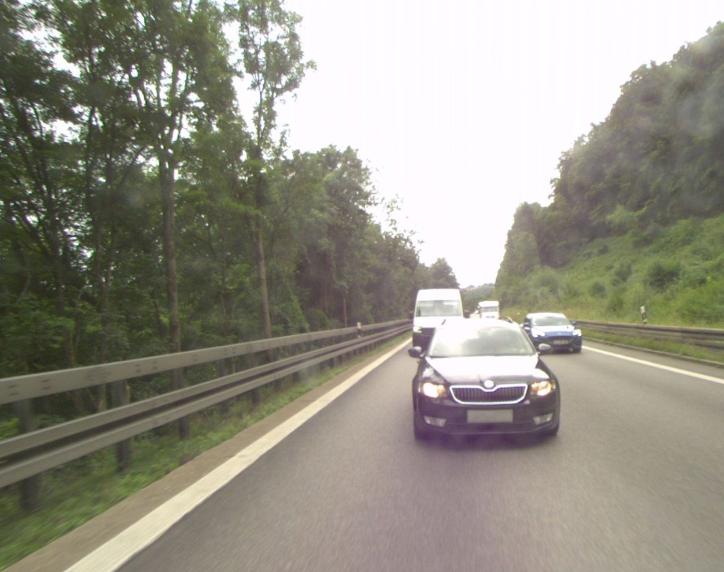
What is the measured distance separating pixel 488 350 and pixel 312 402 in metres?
3.57

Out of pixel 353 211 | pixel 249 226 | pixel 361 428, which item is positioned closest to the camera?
pixel 361 428

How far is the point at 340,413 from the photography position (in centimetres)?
927

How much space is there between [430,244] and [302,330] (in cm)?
2798

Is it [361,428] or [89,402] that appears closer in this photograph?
[89,402]

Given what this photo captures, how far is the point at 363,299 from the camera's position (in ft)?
147

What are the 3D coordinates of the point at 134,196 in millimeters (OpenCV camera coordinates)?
(-6367, -2533, 16946)

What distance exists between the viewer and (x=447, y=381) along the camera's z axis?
23.7 ft

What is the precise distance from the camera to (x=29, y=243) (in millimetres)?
17295

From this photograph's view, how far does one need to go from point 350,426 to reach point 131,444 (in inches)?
132

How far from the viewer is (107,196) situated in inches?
623

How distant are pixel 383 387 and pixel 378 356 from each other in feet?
27.9

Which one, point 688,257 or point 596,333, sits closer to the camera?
point 596,333

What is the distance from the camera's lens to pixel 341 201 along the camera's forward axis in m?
35.6

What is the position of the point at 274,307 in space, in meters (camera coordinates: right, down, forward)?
(-3.71, 1.00, 25.19)

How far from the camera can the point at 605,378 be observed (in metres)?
11.6

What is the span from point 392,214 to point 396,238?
2291 mm

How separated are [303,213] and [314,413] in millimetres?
23336

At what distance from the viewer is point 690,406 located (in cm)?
780

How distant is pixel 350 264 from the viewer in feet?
125

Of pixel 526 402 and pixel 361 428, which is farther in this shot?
pixel 361 428

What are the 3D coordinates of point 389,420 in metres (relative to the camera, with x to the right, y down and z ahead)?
(0.48, 2.12, 8.45)

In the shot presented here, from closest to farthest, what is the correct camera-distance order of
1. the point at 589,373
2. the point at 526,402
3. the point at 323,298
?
the point at 526,402 < the point at 589,373 < the point at 323,298
